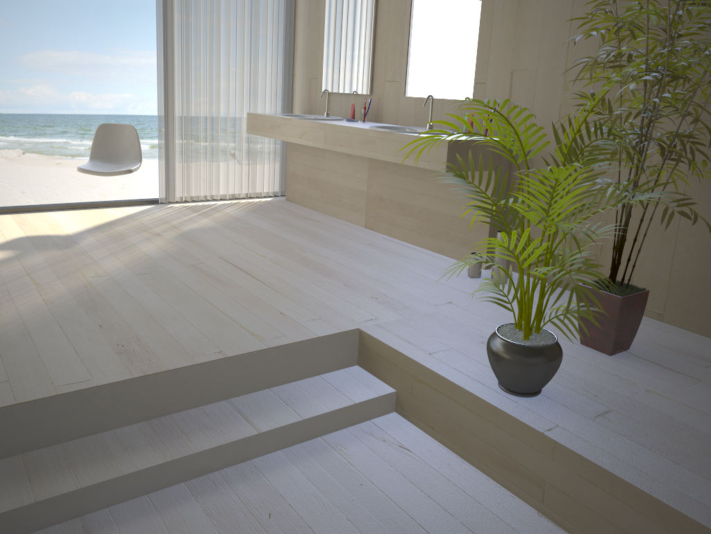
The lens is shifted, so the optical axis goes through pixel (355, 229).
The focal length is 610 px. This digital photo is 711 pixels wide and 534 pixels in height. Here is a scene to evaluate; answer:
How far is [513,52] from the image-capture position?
3.54 metres

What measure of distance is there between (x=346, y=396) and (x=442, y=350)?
0.43m

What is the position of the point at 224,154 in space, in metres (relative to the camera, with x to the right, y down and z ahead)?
(-1.11, -0.64, 5.22)

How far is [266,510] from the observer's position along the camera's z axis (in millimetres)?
1882

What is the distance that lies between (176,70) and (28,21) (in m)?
10.3

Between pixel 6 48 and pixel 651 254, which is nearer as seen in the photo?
pixel 651 254

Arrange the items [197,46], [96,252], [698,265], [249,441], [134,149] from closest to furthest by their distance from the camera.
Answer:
[249,441], [698,265], [96,252], [134,149], [197,46]

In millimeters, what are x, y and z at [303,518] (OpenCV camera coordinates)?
(-158, 870, 1857)

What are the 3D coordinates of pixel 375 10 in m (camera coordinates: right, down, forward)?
(0.14, -1.60, 4.50)

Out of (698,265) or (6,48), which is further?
(6,48)

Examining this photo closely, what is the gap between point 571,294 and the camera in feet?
6.04

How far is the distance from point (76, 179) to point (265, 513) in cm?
1387

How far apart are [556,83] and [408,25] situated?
1.32m

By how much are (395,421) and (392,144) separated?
1763 millimetres

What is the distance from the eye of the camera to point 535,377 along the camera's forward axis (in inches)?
80.7

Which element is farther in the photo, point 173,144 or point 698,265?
point 173,144

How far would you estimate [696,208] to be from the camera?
110 inches

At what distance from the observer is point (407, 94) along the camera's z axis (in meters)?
4.31

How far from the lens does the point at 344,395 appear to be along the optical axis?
2.43 metres

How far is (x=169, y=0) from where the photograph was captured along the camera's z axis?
4.70m

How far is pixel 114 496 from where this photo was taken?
186 centimetres

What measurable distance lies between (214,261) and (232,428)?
154 cm

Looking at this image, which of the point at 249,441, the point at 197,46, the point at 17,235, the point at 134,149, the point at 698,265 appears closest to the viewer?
the point at 249,441
